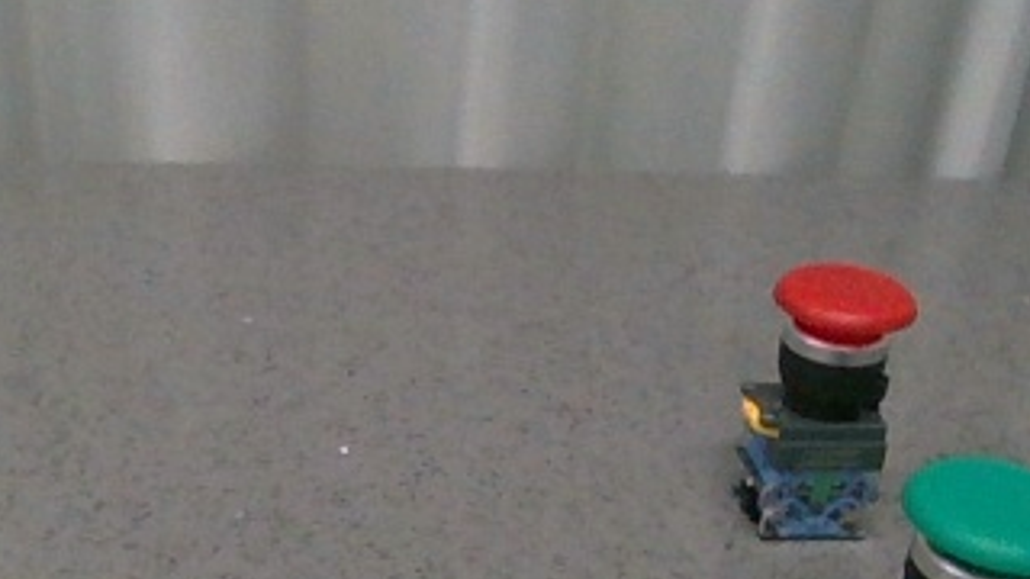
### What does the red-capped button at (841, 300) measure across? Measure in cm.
4 cm wide.

